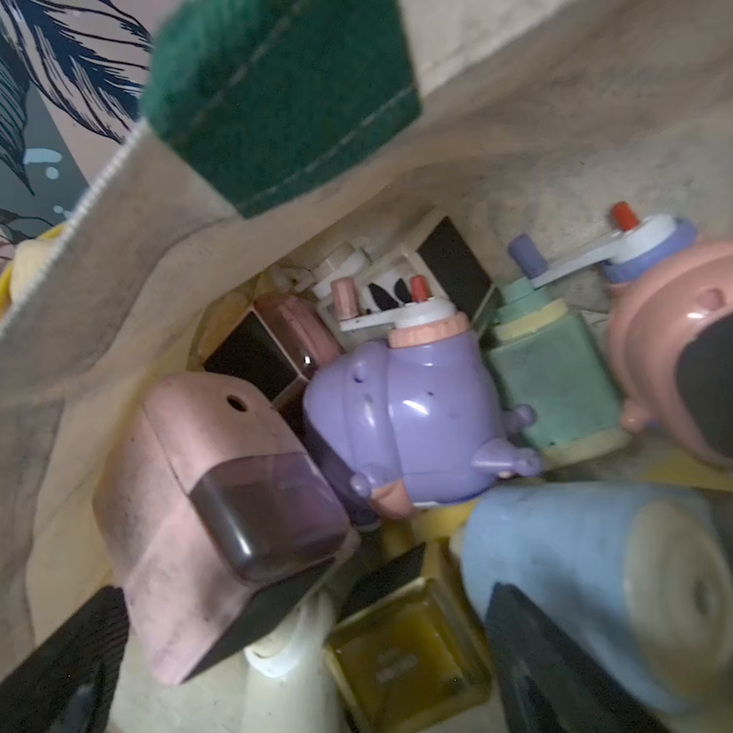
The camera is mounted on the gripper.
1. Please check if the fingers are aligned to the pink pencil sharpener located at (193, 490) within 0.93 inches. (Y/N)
N
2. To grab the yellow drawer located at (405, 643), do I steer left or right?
right
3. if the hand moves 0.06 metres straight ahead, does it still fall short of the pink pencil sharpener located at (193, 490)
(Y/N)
N
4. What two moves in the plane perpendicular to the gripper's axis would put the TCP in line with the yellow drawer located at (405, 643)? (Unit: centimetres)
3 right; 6 down
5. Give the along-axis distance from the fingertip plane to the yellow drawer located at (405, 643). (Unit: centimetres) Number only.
3
